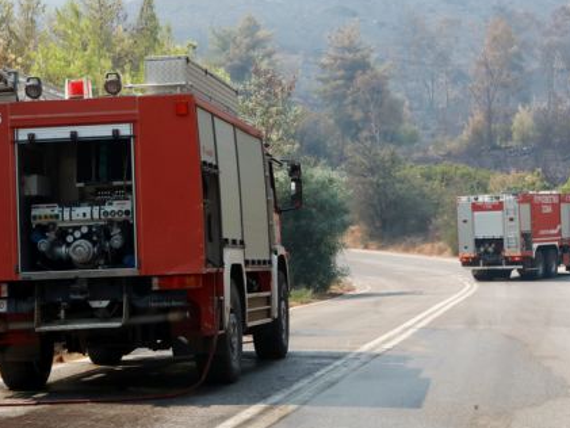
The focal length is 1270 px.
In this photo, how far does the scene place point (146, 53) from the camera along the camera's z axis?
38269 millimetres

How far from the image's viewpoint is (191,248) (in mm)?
11577

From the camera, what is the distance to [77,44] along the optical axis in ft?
116

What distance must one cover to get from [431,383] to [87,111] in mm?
4349

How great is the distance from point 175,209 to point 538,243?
113 feet

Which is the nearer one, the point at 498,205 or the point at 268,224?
the point at 268,224

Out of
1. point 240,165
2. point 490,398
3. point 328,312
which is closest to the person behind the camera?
point 490,398

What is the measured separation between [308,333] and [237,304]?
24.1ft

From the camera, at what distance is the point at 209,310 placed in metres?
11.8

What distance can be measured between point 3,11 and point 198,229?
54.4ft

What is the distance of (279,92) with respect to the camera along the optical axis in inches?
2806

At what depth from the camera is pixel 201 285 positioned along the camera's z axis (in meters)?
11.6

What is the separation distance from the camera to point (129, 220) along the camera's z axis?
12033 millimetres

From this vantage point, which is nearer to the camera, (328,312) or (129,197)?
(129,197)

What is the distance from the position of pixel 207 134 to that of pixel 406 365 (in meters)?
4.12

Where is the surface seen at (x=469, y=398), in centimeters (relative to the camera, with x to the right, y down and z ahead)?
(167, 167, 1158)

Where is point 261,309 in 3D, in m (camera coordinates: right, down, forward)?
(-0.26, 1.08, 14.40)

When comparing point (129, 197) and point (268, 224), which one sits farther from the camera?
point (268, 224)

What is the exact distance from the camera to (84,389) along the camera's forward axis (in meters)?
12.5

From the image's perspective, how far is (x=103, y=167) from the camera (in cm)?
1240

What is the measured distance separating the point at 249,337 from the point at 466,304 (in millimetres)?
11657

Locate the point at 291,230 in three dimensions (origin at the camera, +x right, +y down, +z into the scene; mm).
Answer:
(200, 503, 37734)

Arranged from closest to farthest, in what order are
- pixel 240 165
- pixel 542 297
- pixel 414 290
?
1. pixel 240 165
2. pixel 542 297
3. pixel 414 290
